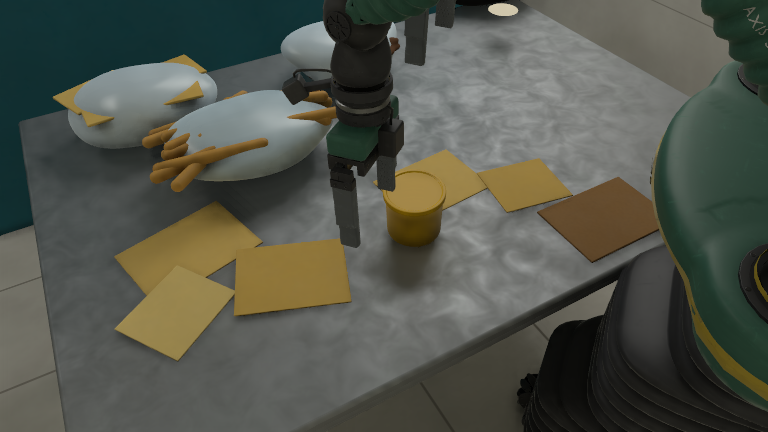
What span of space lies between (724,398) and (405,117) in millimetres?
799

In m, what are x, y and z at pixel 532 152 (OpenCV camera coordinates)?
(0.301, -0.129, 1.156)

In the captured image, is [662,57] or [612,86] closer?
[612,86]

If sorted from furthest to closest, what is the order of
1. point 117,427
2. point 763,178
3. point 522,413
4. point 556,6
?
point 556,6 → point 522,413 → point 117,427 → point 763,178

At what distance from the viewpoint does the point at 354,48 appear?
23.03 inches

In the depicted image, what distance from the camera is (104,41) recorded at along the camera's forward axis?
5.905 feet

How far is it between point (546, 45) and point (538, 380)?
88.7 centimetres

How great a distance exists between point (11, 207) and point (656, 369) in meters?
2.070

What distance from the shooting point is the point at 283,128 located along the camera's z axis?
104.6 cm

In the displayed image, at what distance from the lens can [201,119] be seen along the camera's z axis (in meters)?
1.051

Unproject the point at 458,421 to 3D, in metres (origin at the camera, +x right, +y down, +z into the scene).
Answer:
(0.196, 0.541, 1.500)

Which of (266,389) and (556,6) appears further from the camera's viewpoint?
(556,6)

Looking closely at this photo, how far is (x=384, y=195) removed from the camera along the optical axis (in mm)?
930

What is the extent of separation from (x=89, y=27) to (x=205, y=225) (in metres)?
1.122

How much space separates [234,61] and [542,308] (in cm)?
157.8

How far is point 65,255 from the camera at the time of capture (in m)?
0.966

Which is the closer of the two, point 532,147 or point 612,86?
point 532,147

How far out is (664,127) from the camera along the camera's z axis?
1.213 metres

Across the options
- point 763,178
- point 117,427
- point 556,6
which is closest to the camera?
point 763,178

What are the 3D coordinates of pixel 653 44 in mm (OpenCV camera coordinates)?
(954, -607, 2017)

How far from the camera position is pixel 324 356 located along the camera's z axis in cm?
81.7

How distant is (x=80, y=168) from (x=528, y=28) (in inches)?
45.71

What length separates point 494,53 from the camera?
145.6 cm
